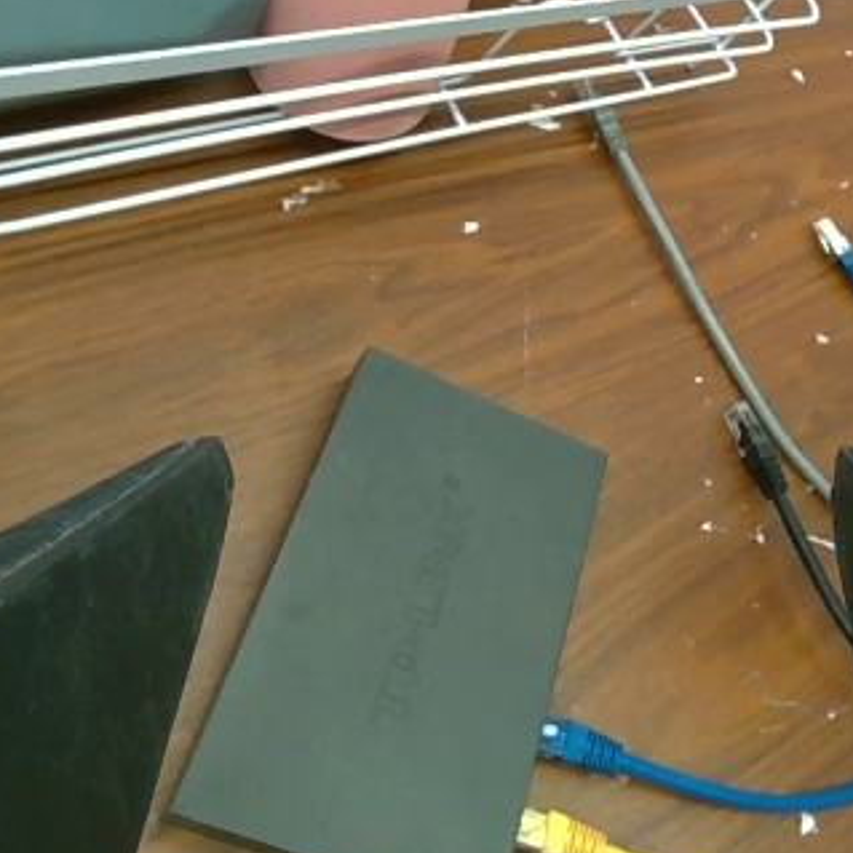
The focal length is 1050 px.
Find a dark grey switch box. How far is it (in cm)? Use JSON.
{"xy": [367, 747], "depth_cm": 30.7}
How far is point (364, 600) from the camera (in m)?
0.327
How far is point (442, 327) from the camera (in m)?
0.418
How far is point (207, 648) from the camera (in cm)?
32.4
